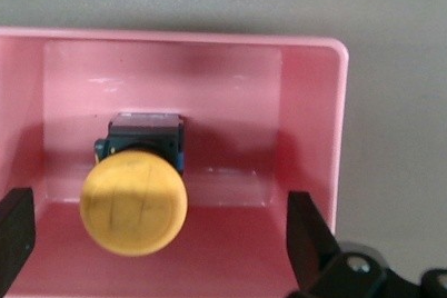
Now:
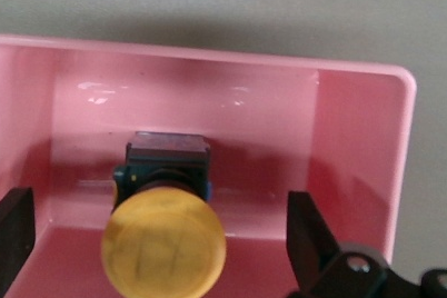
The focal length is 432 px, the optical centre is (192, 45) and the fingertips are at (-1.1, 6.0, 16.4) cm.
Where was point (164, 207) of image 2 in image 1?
[130, 166]
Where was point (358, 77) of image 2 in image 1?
[308, 52]
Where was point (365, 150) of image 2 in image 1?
[315, 117]
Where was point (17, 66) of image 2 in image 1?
[5, 55]
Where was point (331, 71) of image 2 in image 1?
[285, 47]
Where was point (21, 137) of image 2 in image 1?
[13, 121]
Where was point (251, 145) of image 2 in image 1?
[225, 121]
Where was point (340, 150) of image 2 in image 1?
[299, 120]
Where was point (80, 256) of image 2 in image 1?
[73, 225]
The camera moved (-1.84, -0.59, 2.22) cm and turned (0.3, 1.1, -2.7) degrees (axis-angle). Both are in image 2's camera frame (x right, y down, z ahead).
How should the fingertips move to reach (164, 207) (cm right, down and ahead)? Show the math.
Match in image 1: (130, 166)
Lens distortion: small
Corrected for the turn = (130, 166) rotated by (-0.3, -1.1, 2.7) degrees = (116, 166)
Disparity in x = 116 − 164 = -48 px
Pixels from centre = 116 − 192 = -76 px
Depth = (focal length × move right − pixels from centre × move ahead) ÷ disparity = (432 × (-1.84) − (-76) × 2.22) ÷ (-48) = (-794.88 − (-168.72)) ÷ (-48) = -626.16 ÷ (-48) = 13.0 cm
Right of the camera = (x − centre x) × depth ÷ focal length = (164 − 192) × 13.0 ÷ 432 = -0.8 cm
Down from the camera = (y − centre y) × depth ÷ focal length = (207 − 45) × 13.0 ÷ 432 = 4.9 cm
Offset = (right, down, depth) − fingertips = (-0.8, 4.9, 13.0) − (-1.1, 6.0, 16.4) = (0.3, -1.1, -3.4) cm
Is that point where the fingertips would close? maybe
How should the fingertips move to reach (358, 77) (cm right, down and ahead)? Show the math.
Match in image 1: (308, 52)
Lens distortion: small
Corrected for the turn = (308, 52) rotated by (-0.3, -1.1, 2.7) degrees = (299, 59)
Disparity in x = 299 − 358 = -59 px
Pixels from centre = 299 − 192 = 107 px
Depth = (focal length × move right − pixels from centre × move ahead) ÷ disparity = (432 × (-1.84) − 107 × 2.22) ÷ (-59) = (-794.88 − 237.54) ÷ (-59) = -1032.42 ÷ (-59) = 17.5 cm
Right of the camera = (x − centre x) × depth ÷ focal length = (358 − 192) × 17.5 ÷ 432 = 6.7 cm
Down from the camera = (y − centre y) × depth ÷ focal length = (77 − 45) × 17.5 ÷ 432 = 1.3 cm
Offset = (right, down, depth) − fingertips = (6.7, 1.3, 17.5) − (-1.1, 6.0, 16.4) = (7.8, -4.7, 1.1) cm
Is that point where the fingertips would close? no
